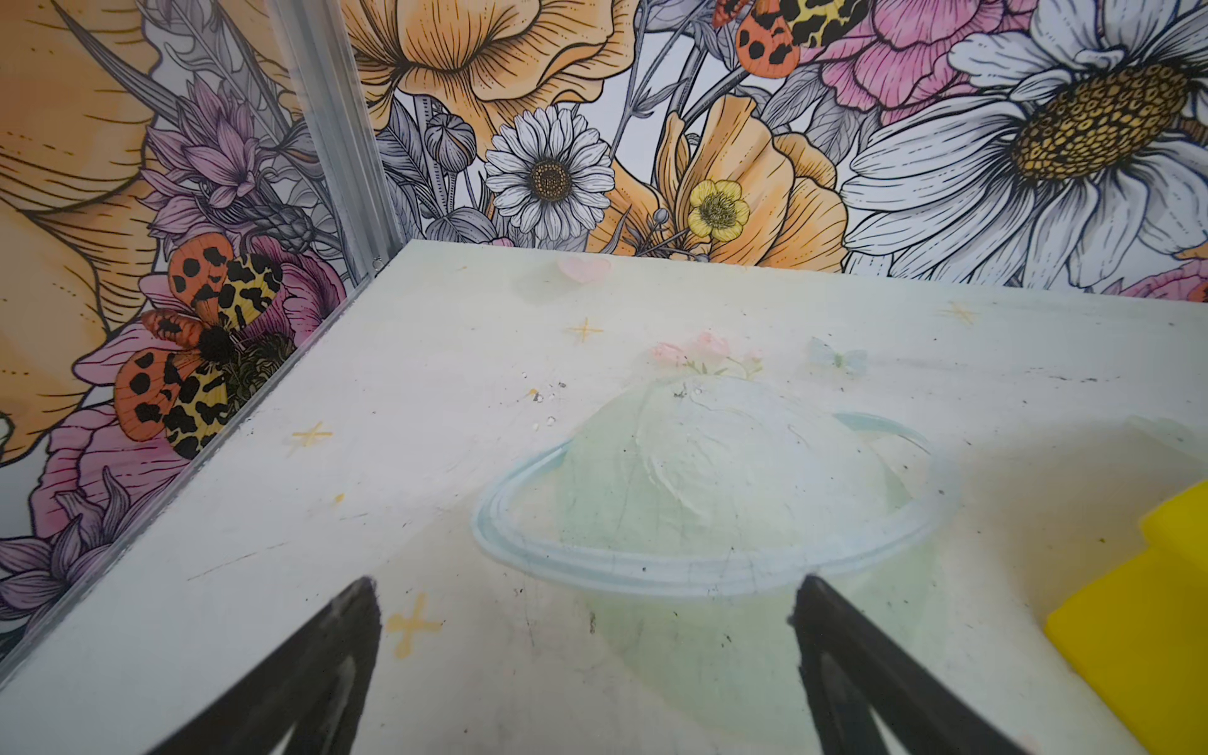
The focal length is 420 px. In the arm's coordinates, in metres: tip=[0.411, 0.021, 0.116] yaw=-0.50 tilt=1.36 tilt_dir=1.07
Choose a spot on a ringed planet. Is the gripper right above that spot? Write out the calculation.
Ringed planet: pixel (713, 496)
Going straight down, the gripper lands at: (582, 740)
Error right in the picture ≈ 0.072 m
Error up in the picture ≈ 0.097 m
Picture right, in the arm's axes = (cos(yaw), sin(yaw)) = (cos(-0.50), sin(-0.50)) = (0.878, -0.479)
Picture up, in the arm's axes = (-sin(yaw), cos(yaw)) = (0.479, 0.878)
Move = error right * picture right + error up * picture up = 0.072 * (0.878, -0.479) + 0.097 * (0.479, 0.878) = (0.110, 0.051) m
New position = tip + move = (0.411, 0.021) + (0.110, 0.051) = (0.521, 0.072) m
Length of the move = sqrt(0.110^2 + 0.051^2) = 0.121 m
Lined up (within 0.02 m)? 0.121 >= 0.02, so no
